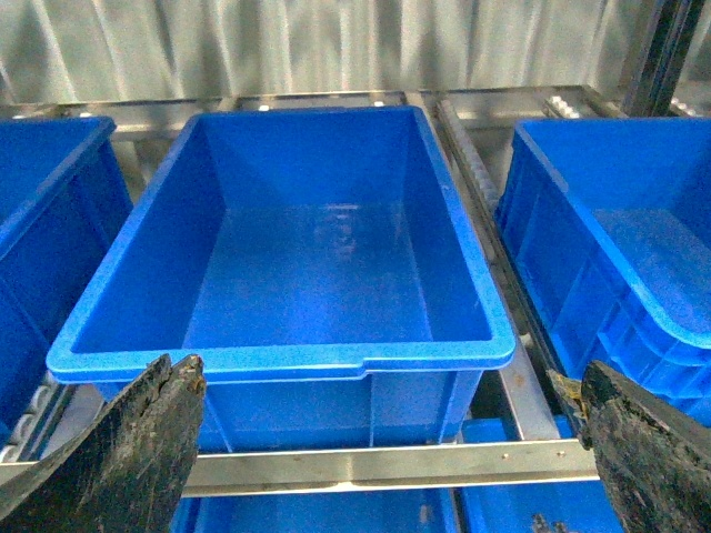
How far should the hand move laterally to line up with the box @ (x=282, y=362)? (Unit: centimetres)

Left 6.0 cm

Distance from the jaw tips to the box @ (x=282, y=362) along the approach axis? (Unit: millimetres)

Roughly 163 mm

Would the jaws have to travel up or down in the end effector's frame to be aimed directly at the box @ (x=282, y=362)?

Down

